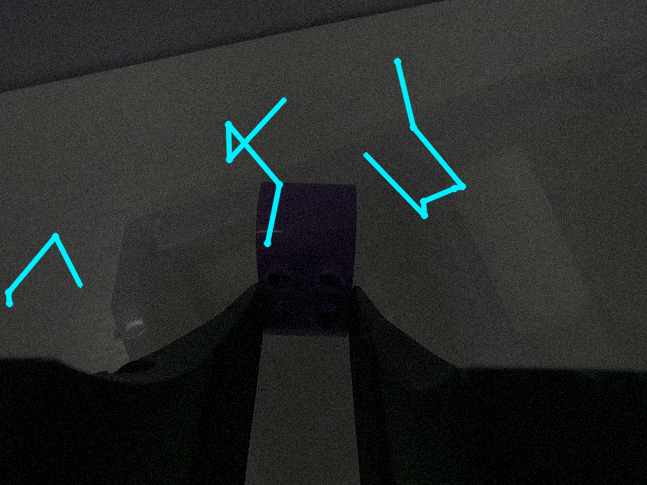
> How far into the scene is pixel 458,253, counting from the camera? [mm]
roughly 151 millimeters
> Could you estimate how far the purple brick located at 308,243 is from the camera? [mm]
roughly 122 millimeters
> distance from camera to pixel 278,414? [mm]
roughly 208 millimeters
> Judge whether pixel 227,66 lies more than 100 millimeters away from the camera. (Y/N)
Y
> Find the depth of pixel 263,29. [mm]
roughly 229 millimeters
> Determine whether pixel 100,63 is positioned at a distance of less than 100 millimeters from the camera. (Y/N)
N
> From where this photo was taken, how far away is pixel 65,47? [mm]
roughly 195 millimeters
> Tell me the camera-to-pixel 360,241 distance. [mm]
roughly 220 millimeters
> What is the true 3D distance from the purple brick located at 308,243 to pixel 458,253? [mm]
roughly 64 millimeters
